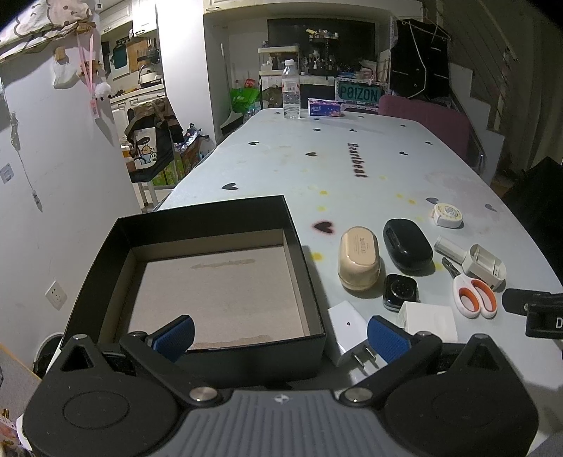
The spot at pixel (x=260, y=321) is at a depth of 23.8 centimetres.
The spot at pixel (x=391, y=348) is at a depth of 10.7 centimetres.
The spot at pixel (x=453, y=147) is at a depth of 151.5 centimetres.
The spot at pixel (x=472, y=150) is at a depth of 168.2 centimetres.
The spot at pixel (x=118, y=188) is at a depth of 113.3 centimetres.
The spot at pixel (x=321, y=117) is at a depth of 86.4 centimetres.
